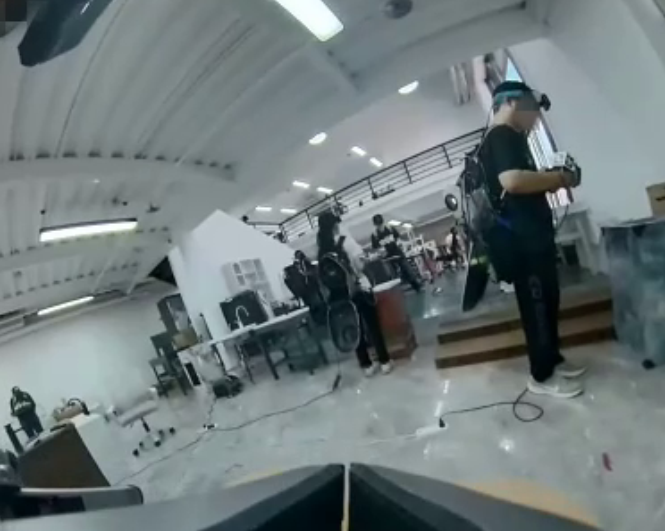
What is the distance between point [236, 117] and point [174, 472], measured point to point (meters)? roughly 3.28 m
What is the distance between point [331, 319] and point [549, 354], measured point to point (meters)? roughly 1.65 m
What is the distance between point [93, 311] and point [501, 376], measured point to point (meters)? roughly 6.55 m
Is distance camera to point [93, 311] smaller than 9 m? yep
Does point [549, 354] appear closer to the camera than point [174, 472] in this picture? yep
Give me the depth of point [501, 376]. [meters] roughly 1.51 m
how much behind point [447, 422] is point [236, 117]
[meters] roughly 1.38 m
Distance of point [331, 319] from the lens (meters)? roughly 2.31 m
